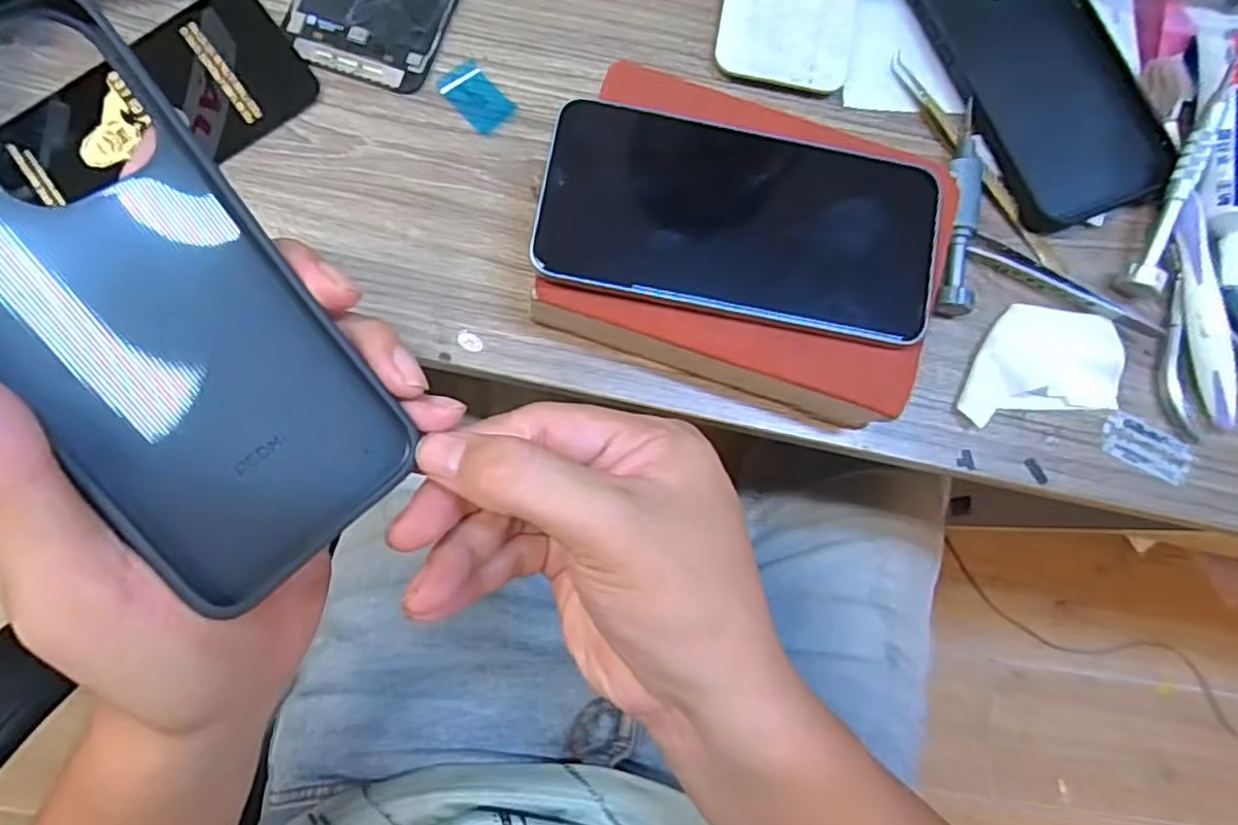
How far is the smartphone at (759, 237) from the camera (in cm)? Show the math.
Edges: (542, 184), (933, 263)
Physical span across the view ~ 16.3 cm
Apparent span = sqrt((933 - 542)**2 + (263 - 184)**2) = 399 px
Focal length ~ 710 px
Depth = focal length * physical span / apparent span = 710 * 16.3 / 399 = 29.0 cm
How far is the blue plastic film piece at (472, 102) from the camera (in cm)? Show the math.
Edges: (450, 70), (502, 125)
Physical span across the view ~ 3.7 cm
Apparent span = sqrt((502 - 450)**2 + (125 - 70)**2) = 76 px
Depth = focal length * physical span / apparent span = 710 * 3.7 / 76 = 34.6 cm
